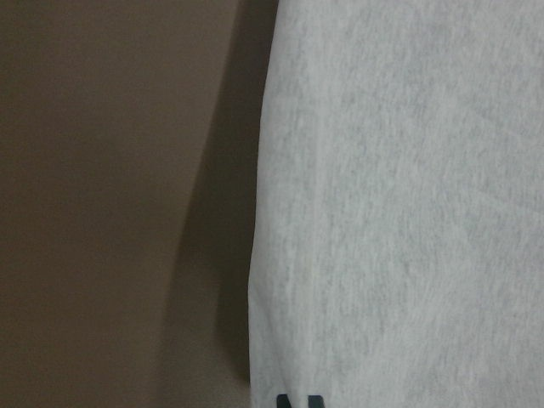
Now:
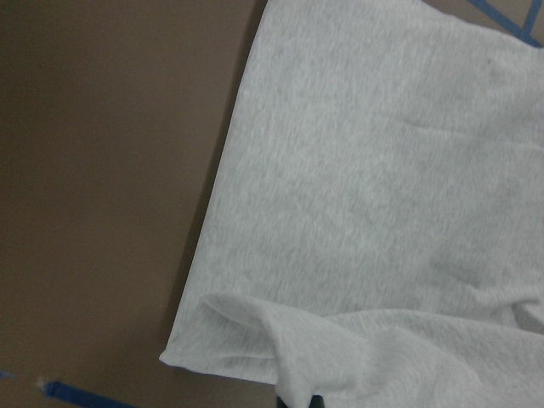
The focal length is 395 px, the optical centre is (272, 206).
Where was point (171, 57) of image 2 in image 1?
out of view
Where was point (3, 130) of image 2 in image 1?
out of view
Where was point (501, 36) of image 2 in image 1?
out of view
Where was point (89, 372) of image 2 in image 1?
out of view
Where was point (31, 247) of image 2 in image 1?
out of view
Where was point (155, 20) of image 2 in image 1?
out of view
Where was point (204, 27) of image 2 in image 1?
out of view
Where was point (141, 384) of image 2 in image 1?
out of view
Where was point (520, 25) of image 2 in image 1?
out of view
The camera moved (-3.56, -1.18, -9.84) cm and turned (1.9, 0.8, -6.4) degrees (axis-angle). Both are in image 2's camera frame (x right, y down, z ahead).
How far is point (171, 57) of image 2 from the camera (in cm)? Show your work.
In image 1: out of view, so can't triangulate
Depth by eye ≈ 26.6 cm
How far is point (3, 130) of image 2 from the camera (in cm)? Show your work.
In image 1: out of view, so can't triangulate
Depth by eye ≈ 23.7 cm
